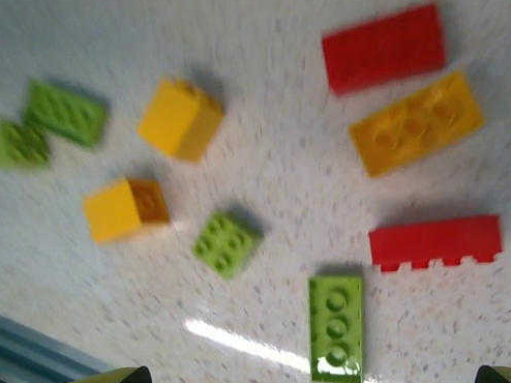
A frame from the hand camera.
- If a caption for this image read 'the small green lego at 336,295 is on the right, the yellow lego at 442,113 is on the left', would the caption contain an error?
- Yes.
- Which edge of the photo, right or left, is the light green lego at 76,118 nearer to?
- Left.
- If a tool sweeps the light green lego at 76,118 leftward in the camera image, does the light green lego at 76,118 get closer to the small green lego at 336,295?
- No.
